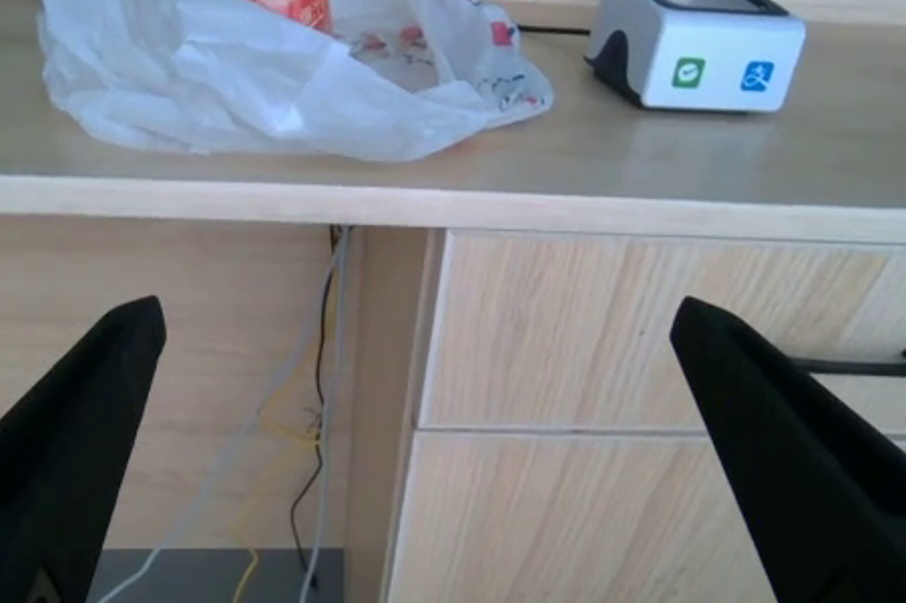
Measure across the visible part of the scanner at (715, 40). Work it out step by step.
Actual size: about 13.2 cm
Opposite edges: (592, 35), (805, 45)
Size in pixels = sqrt((805 - 592)^2 + (45 - 35)^2) = 213 px
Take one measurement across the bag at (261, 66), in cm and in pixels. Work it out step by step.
Actual size: about 28.2 cm
Opposite edges: (43, 66), (535, 66)
Size in pixels = 535 - 43 = 492 px
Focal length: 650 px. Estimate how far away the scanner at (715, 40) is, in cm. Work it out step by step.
Depth = focal length * actual size / size in pixels = 650 * 13.2 / 213 = 40.3 cm
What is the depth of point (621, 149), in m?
0.370
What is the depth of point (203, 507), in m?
1.132
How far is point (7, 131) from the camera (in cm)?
34.4
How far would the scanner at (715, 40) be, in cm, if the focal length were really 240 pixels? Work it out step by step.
Depth = focal length * actual size / size in pixels = 240 * 13.2 / 213 = 14.9 cm
